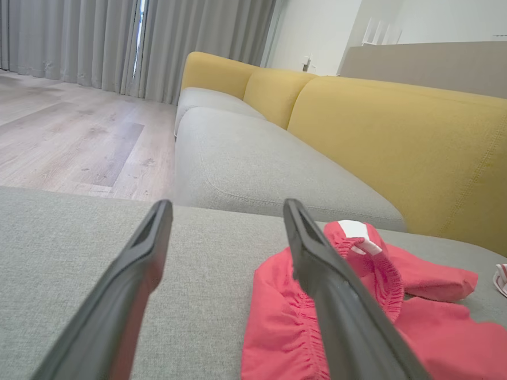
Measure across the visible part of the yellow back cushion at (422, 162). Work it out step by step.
Real size ≈ 40.9 cm
Edges: (407, 225), (440, 89)
Apparent size = √((440 - 407)² + (225 - 89)²) = 140 px
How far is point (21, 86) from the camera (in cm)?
248.9
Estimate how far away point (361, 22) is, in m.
1.689
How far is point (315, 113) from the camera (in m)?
1.382
